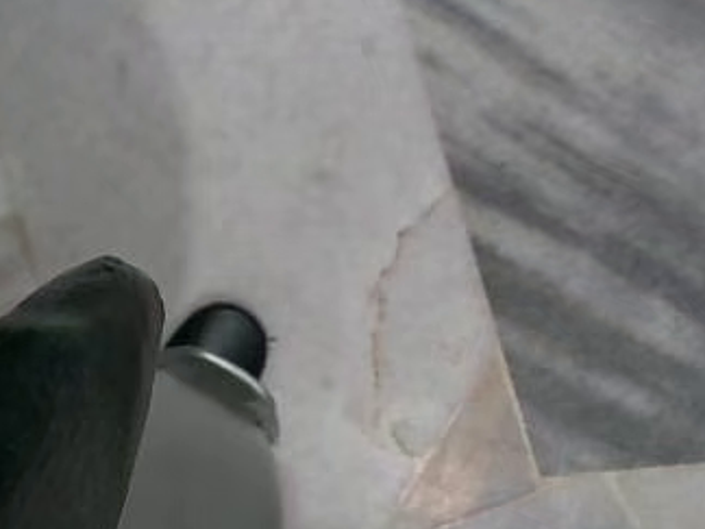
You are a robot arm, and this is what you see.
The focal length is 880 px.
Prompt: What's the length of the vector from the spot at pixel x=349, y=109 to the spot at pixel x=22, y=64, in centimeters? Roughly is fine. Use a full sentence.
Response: The real-world distance between the spot at pixel x=349, y=109 and the spot at pixel x=22, y=64 is approximately 22 centimeters.

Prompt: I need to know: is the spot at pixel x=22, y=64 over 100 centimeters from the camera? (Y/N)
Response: N

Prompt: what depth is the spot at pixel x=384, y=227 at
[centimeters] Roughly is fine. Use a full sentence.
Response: Relative to the camera, the spot at pixel x=384, y=227 sits at a depth of 60 centimeters.

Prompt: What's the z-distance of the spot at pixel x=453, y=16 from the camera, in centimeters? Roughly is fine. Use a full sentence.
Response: Relative to the camera, the spot at pixel x=453, y=16 sits at a depth of 60 centimeters.

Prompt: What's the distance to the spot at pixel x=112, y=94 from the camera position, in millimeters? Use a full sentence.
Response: The range from the camera to the spot at pixel x=112, y=94 is 587 millimeters.

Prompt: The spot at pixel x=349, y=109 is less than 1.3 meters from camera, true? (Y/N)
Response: Y

